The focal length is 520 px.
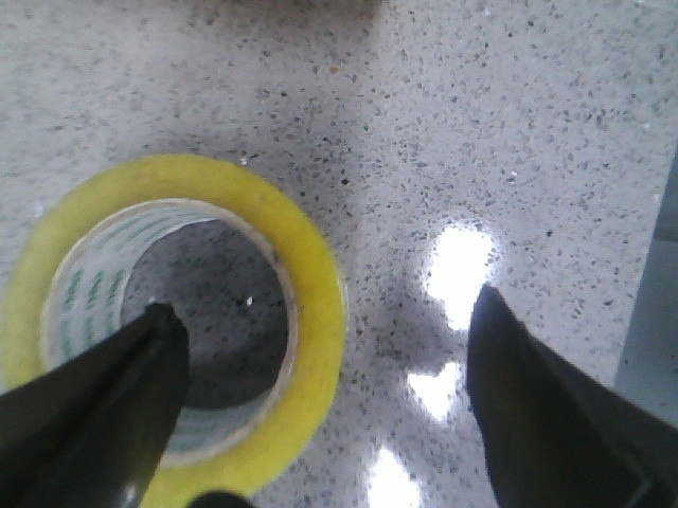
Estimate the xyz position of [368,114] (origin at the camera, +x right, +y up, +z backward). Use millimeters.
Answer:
(12, 48, -217)

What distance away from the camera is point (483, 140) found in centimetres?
21.3

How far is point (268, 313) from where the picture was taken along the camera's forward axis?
0.697ft

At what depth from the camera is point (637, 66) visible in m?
0.21

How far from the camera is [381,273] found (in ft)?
0.69

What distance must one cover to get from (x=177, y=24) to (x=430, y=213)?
135 mm

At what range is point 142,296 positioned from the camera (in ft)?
0.71

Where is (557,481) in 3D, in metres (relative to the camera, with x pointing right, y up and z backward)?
(0.032, -0.037, -0.076)

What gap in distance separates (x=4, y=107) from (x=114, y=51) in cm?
5.4

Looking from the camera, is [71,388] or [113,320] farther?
[113,320]

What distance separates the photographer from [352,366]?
208mm

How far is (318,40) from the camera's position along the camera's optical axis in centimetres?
22.1

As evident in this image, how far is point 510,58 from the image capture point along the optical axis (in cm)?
21.6

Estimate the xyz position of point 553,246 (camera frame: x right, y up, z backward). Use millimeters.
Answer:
(85, -6, -208)

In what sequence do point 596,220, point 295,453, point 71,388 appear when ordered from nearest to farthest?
point 71,388 → point 295,453 → point 596,220

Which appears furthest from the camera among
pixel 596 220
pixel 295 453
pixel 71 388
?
pixel 596 220

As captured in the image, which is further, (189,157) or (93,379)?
(189,157)

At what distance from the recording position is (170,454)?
16.5 cm

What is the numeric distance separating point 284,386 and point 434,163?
108 mm

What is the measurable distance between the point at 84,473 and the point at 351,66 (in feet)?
0.61

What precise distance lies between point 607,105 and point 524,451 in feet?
0.56

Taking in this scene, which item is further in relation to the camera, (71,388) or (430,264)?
(430,264)

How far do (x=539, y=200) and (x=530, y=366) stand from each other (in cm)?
13.3
